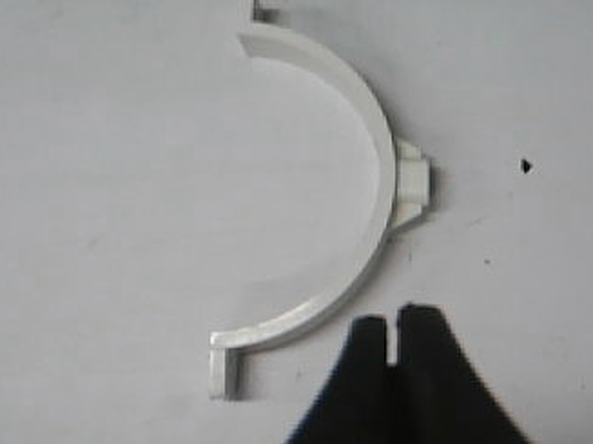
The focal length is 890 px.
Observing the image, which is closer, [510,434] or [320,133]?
[510,434]

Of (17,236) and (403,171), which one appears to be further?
(17,236)

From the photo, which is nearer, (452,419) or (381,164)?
(452,419)

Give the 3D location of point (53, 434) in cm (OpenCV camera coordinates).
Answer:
(-8.2, 7.2, 32.7)

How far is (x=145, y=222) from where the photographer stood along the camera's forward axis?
342mm

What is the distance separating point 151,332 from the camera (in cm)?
33.2

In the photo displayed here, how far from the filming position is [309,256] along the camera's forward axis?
0.331m

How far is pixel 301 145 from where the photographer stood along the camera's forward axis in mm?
342

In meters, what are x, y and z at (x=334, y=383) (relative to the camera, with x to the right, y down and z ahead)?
(0.004, 0.017, 0.096)

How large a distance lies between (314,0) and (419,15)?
0.142 ft

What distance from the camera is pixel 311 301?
311 millimetres

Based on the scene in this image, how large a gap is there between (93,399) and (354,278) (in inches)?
3.95

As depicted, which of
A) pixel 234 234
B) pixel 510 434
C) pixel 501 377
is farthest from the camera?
pixel 234 234

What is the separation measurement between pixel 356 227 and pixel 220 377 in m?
0.071

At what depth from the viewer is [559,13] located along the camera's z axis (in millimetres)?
341

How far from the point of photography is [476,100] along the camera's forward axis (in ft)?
1.107

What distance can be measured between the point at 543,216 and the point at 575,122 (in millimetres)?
40

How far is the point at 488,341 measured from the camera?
0.314 m

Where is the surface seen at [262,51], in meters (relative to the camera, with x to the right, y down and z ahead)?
(-0.014, -0.067, 0.348)

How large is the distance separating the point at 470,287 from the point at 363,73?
0.307ft

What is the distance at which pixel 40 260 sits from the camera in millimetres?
344

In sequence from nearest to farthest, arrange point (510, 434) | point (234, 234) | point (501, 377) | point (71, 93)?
point (510, 434) < point (501, 377) < point (234, 234) < point (71, 93)

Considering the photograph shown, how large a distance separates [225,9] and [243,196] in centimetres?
8.0
